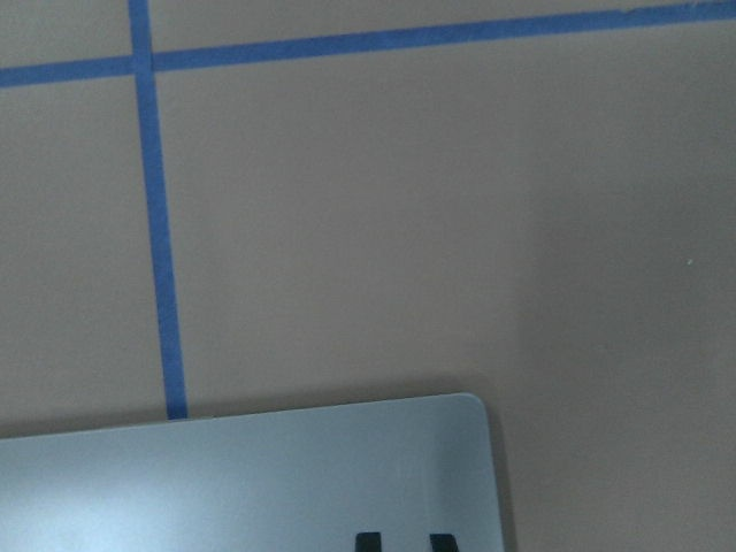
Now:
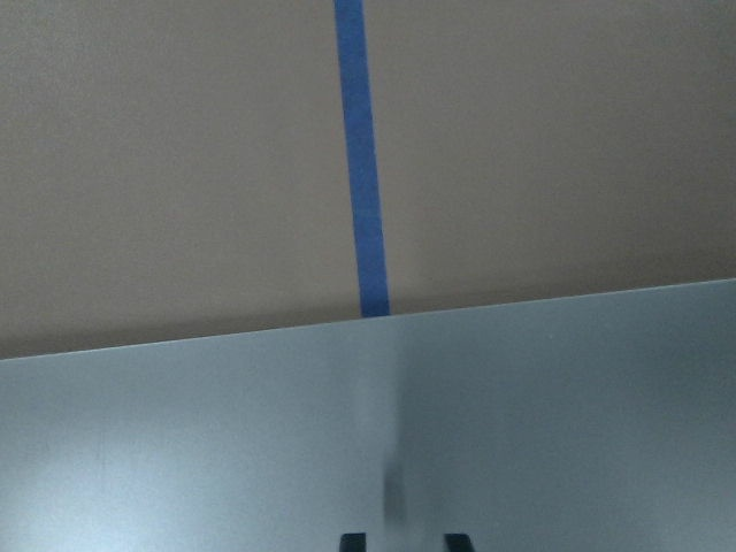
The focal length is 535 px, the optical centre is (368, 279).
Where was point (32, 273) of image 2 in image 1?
out of view
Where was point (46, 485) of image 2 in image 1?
out of view
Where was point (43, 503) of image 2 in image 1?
out of view
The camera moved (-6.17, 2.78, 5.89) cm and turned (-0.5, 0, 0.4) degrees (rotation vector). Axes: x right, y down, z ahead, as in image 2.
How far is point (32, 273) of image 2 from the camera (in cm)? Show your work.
Same point in image 1: out of view, so can't triangulate
Estimated depth ≈ 18.5 cm
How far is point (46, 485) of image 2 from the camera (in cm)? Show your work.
Same point in image 1: out of view, so can't triangulate
Estimated depth ≈ 17.9 cm
